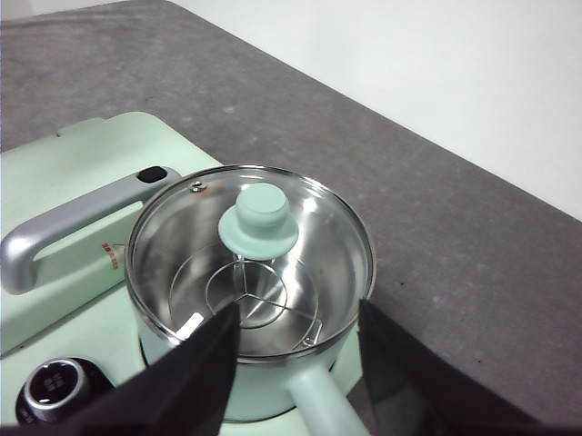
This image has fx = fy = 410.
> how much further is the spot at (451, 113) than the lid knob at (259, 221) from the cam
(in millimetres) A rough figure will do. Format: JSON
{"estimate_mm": 400}
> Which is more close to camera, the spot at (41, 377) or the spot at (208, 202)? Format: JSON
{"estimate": "spot at (41, 377)"}
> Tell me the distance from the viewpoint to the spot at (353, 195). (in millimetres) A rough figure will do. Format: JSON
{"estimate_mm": 540}
